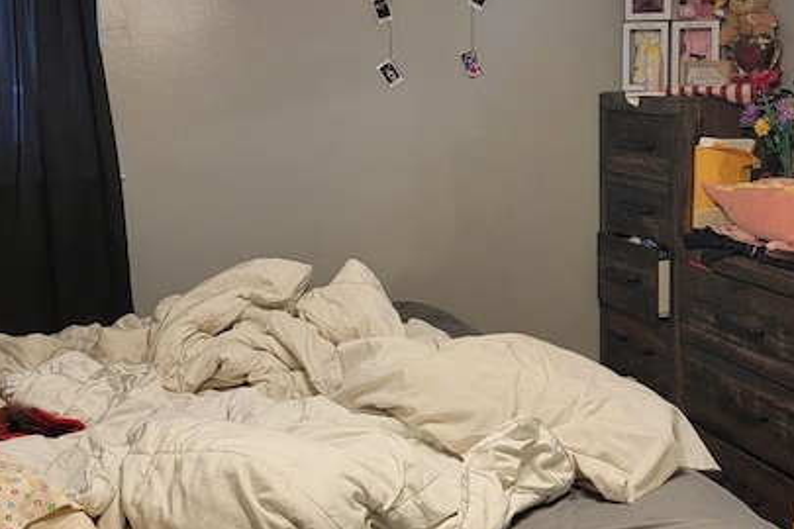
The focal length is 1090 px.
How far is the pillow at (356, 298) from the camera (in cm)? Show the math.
Opposite edges: (347, 262), (400, 336)
Physical size: about 22.9 cm
Apparent size = sqrt((400 - 347)^2 + (336 - 262)^2) = 91 px
Distance from the camera = focal length * physical size / apparent size = 1090 * 22.9 / 91 = 274.3 cm
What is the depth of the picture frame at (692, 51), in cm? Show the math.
Opposite edges: (676, 20), (676, 91)
Physical size: about 25.0 cm
Apparent size = 91 - 20 = 71 px
Distance from the camera = focal length * physical size / apparent size = 1090 * 25.0 / 71 = 383.8 cm
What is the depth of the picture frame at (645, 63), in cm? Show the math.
Opposite edges: (647, 22), (645, 96)
Physical size: about 26.6 cm
Apparent size = sqrt((647 - 645)^2 + (96 - 22)^2) = 74 px
Distance from the camera = focal length * physical size / apparent size = 1090 * 26.6 / 74 = 391.8 cm
